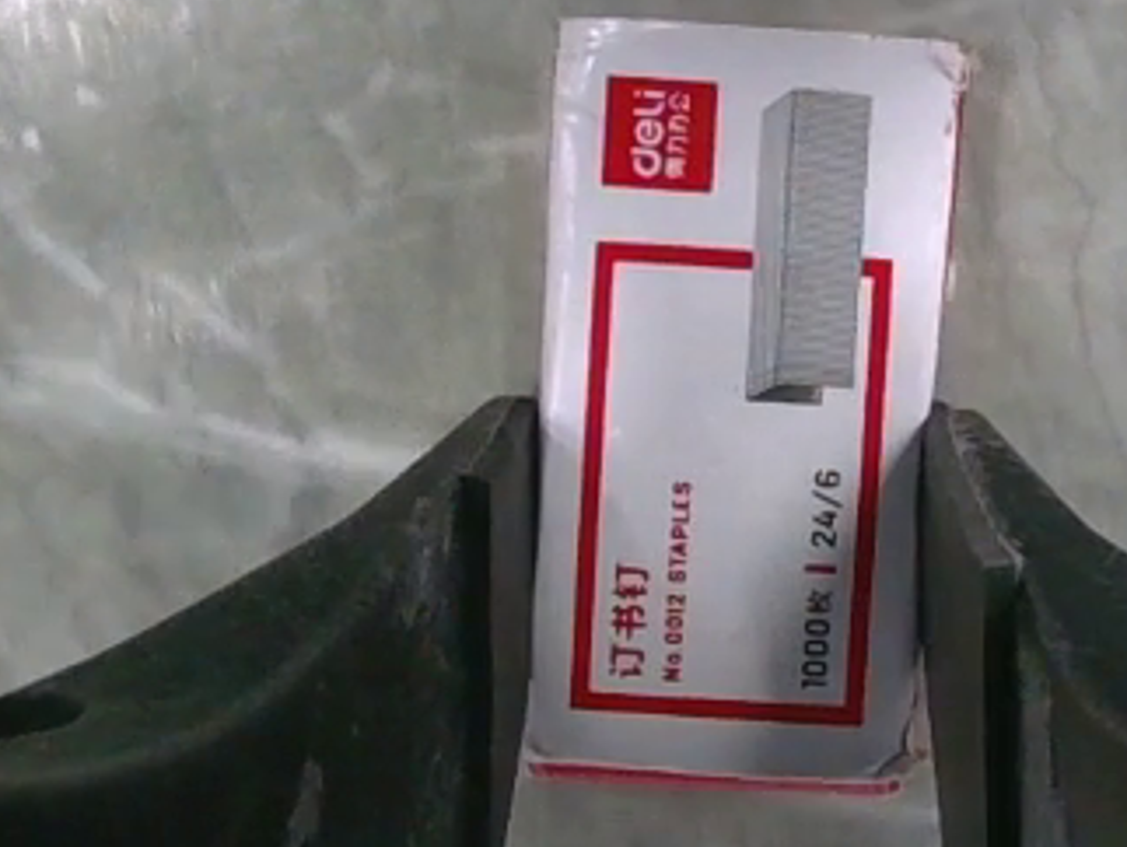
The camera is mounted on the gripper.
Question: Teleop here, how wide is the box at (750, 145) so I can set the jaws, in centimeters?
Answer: 3.5cm

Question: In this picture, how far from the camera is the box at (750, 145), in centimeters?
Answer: 13.8cm

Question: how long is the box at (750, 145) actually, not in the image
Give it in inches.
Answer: 2.7in

